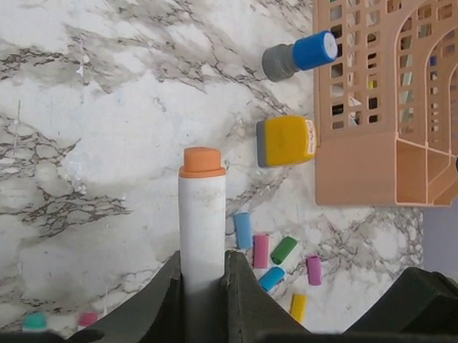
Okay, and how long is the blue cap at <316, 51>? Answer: 3.9 cm.
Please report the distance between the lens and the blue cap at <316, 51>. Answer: 34.2 cm.
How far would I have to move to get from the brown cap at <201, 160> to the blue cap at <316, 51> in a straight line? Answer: 27.8 cm.
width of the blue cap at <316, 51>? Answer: 2.7 cm.
